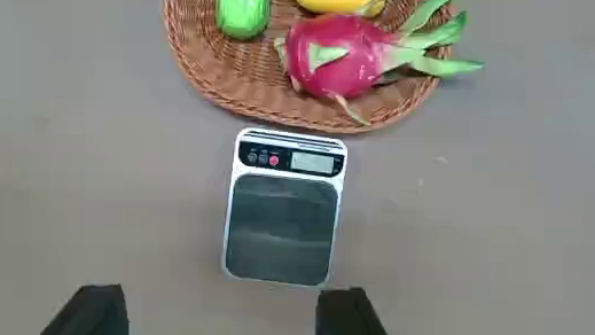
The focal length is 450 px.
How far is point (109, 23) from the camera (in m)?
0.595
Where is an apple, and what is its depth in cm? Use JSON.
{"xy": [242, 4], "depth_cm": 51.0}
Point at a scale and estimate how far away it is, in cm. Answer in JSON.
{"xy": [281, 228], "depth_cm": 59.3}
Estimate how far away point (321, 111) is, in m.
0.553
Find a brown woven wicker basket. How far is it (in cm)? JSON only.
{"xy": [261, 95], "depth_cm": 56.7}
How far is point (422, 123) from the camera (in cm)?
59.4
